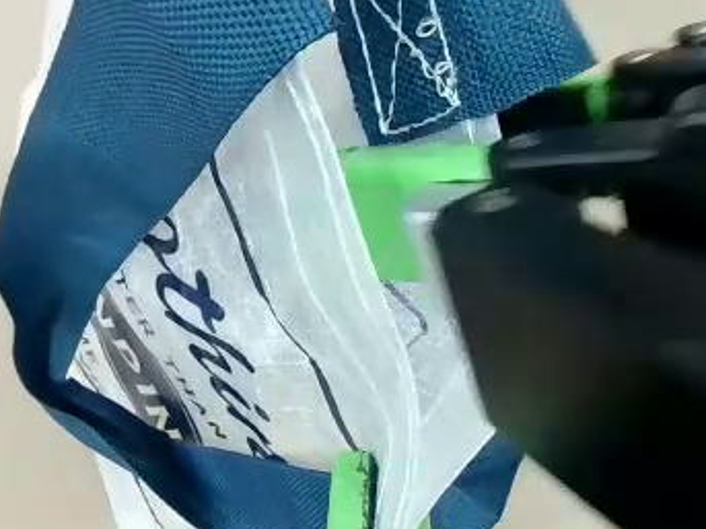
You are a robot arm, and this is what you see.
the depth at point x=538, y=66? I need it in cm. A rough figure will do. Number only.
10

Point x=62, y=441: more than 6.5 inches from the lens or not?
Yes.

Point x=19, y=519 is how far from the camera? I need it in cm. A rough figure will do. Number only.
34

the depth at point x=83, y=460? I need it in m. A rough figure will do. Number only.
0.35

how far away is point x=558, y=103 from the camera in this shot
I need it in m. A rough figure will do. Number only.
0.11

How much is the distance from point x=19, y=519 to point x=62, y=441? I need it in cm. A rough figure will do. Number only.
5

